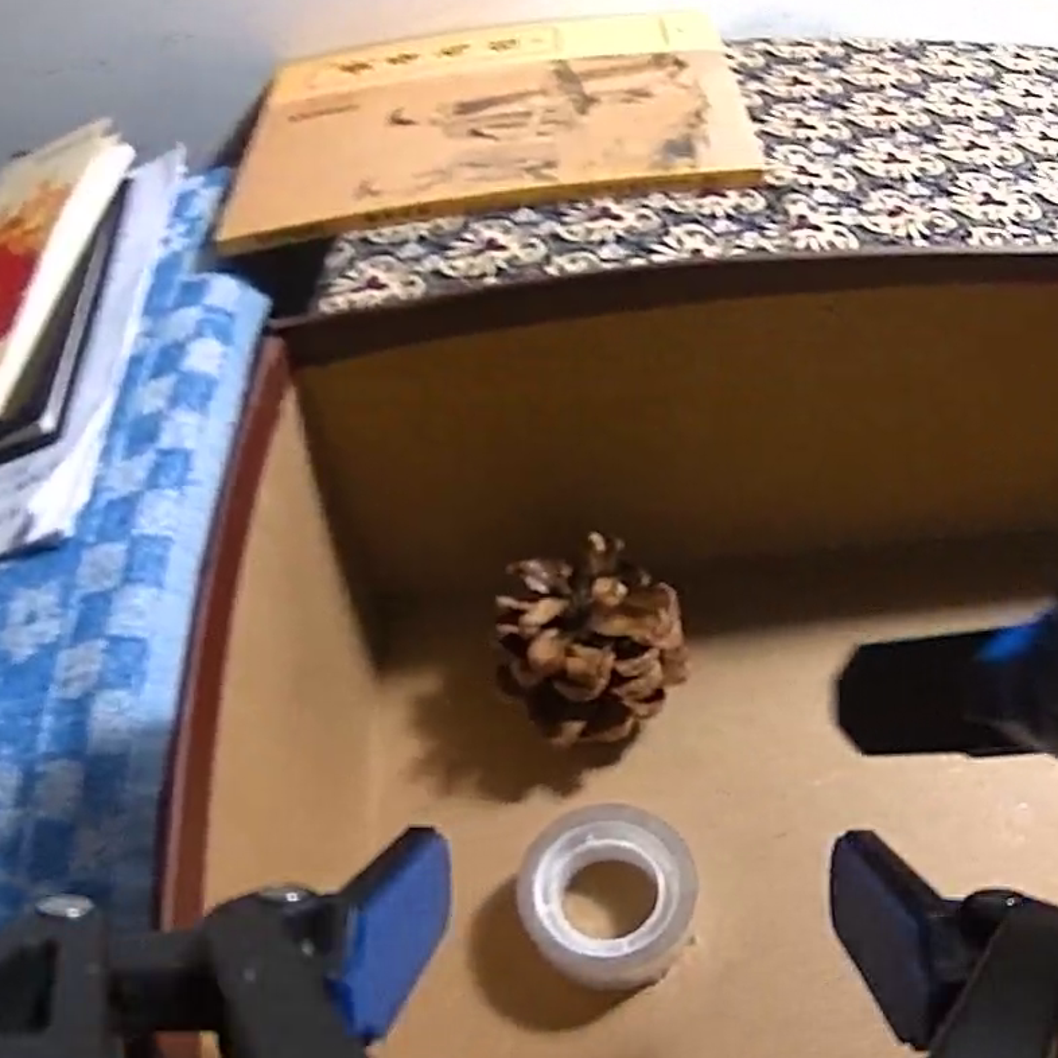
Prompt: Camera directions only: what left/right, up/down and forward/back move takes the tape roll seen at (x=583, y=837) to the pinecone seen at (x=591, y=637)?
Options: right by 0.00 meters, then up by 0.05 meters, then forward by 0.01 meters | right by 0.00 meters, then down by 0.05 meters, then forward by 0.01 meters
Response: right by 0.00 meters, then up by 0.05 meters, then forward by 0.01 meters

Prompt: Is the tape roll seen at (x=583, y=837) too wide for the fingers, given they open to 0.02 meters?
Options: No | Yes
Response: Yes

